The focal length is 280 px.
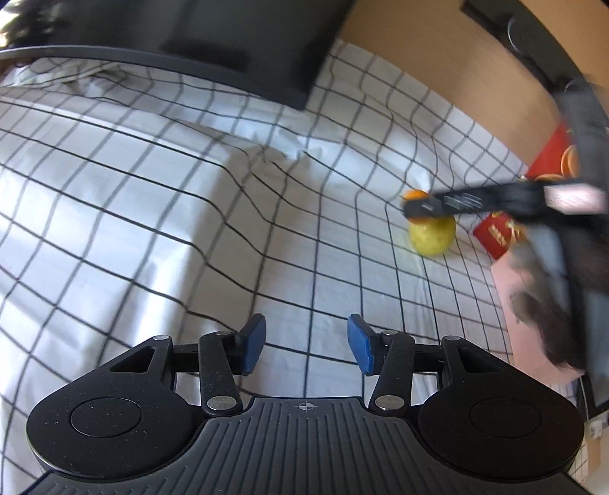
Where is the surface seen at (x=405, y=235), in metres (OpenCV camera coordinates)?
(0.128, -0.020, 0.349)

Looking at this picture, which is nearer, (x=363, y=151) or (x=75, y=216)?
(x=75, y=216)

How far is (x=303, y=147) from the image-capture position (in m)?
0.328

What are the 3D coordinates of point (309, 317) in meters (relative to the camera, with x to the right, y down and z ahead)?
(0.003, 0.052, 0.219)

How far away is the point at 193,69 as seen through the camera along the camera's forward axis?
22.2cm

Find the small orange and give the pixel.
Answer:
(415, 195)

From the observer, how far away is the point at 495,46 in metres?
0.261

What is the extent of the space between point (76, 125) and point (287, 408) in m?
0.283

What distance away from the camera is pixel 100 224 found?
16.0 centimetres

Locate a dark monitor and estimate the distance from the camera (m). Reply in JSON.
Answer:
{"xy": [213, 42], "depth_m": 0.206}

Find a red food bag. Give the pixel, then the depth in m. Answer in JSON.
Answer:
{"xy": [499, 238], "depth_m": 0.416}

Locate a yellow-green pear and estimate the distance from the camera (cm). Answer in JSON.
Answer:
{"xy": [432, 237], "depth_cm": 30.3}

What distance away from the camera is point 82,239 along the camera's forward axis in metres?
0.153

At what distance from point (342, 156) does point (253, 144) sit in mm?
117

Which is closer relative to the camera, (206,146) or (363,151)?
(206,146)

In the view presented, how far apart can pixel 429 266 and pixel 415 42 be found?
308mm

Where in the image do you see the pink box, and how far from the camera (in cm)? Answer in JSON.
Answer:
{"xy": [529, 350], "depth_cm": 26.8}

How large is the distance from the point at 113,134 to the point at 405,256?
0.330m

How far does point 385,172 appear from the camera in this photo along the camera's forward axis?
34.8 centimetres

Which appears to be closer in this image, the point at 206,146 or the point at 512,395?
the point at 512,395

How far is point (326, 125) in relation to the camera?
33.9 cm

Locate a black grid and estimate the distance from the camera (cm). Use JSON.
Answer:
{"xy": [152, 213], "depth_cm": 17.6}

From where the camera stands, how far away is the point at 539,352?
251mm
